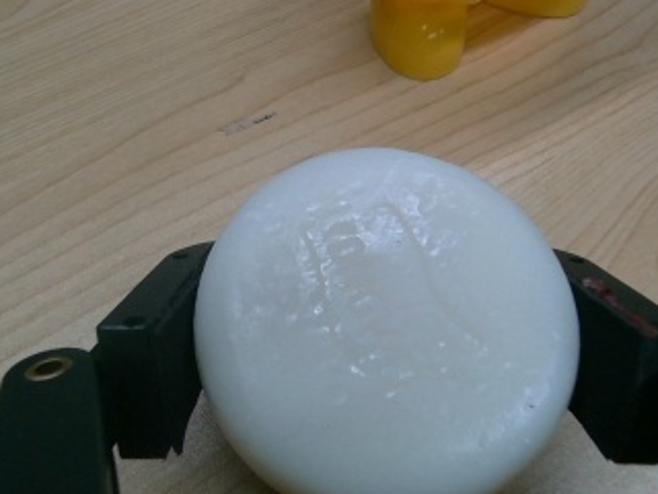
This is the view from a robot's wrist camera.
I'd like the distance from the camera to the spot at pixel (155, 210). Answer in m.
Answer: 0.130 m.
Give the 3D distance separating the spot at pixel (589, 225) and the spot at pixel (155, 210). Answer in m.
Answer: 0.123 m.
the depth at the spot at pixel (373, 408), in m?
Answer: 0.063 m.
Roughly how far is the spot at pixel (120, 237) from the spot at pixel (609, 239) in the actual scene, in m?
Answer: 0.136 m.
